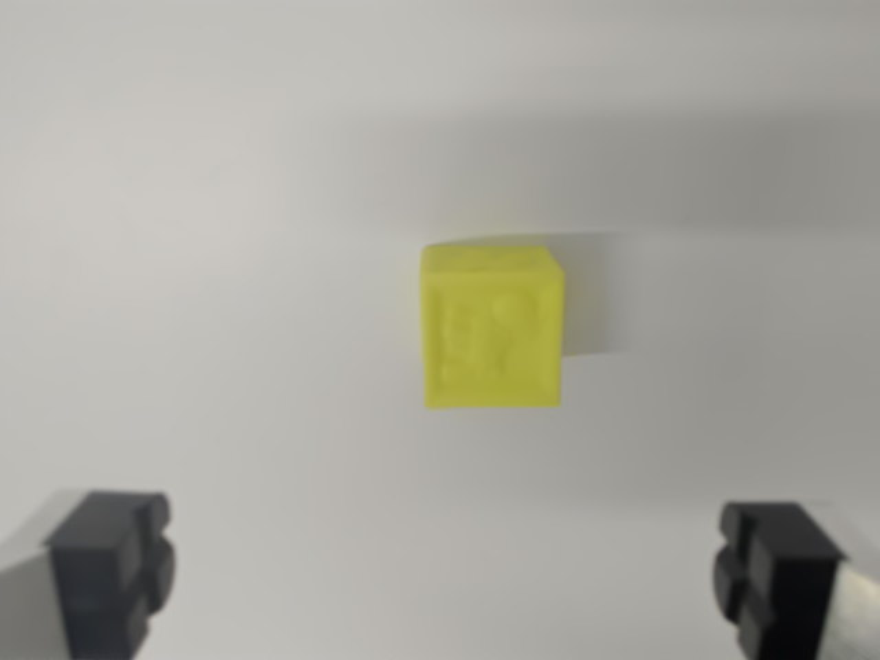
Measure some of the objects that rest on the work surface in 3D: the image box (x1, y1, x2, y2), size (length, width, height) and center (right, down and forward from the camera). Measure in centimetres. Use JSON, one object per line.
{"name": "yellow cube block", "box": [421, 245, 564, 407], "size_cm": [5.5, 5.2, 5.3], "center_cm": [2.0, -0.5, 28.5]}

